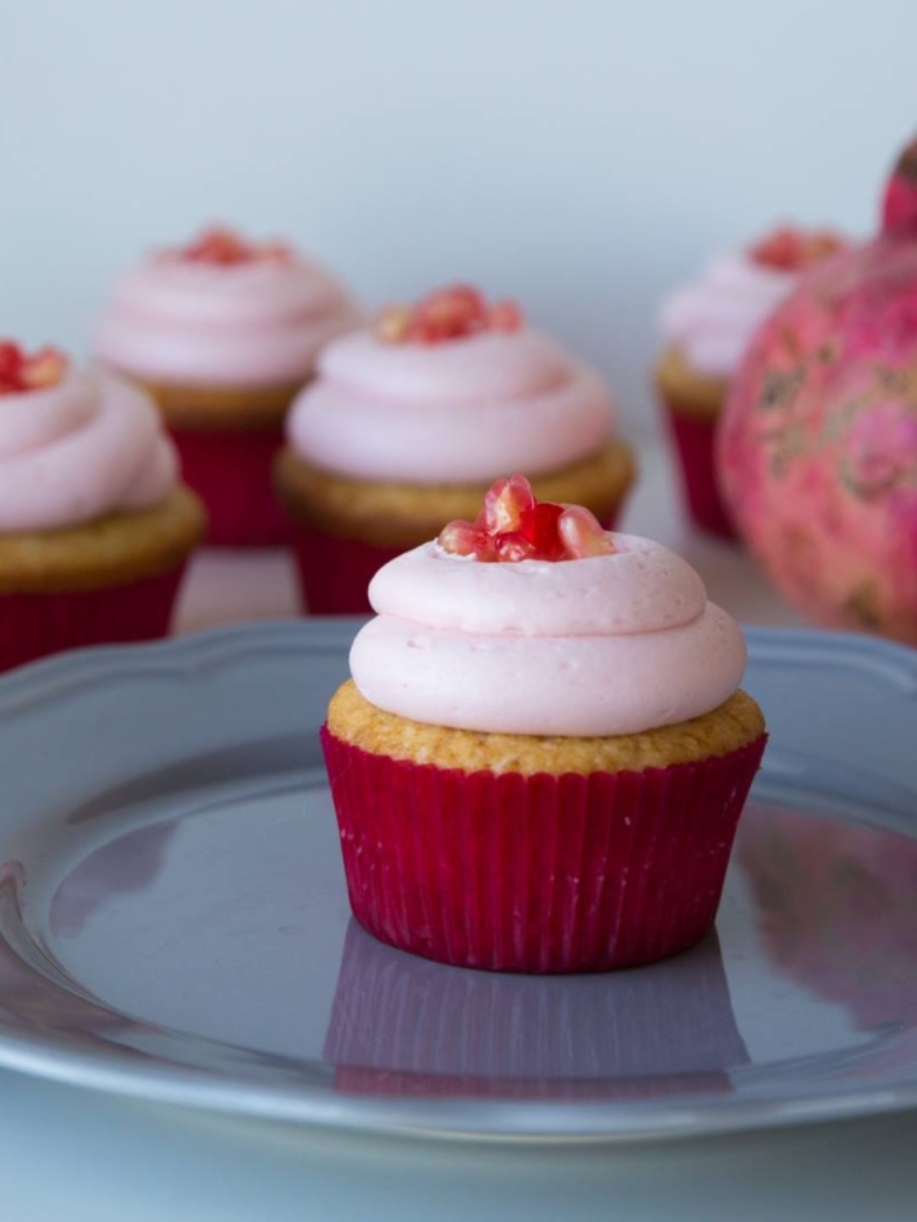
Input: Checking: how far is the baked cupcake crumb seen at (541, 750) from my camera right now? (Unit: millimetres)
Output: About 484 millimetres
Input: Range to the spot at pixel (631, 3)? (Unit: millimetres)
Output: About 921 millimetres
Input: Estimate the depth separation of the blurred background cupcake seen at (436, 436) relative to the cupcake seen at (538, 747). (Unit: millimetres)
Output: About 186 millimetres
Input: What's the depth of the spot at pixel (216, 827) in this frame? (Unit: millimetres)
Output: About 546 millimetres
